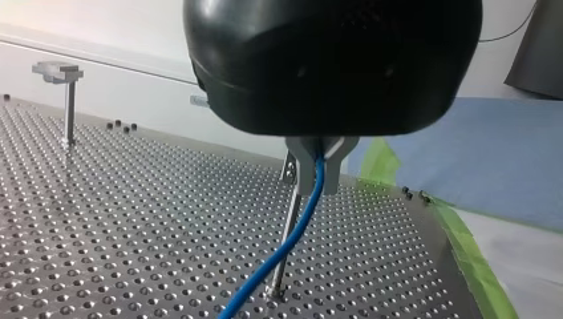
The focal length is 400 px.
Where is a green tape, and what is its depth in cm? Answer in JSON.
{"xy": [381, 162], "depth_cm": 74.8}
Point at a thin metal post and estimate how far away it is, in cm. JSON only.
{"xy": [274, 290], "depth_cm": 34.9}
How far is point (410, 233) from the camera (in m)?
0.55
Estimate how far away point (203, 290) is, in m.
0.34
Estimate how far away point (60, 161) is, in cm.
52.2
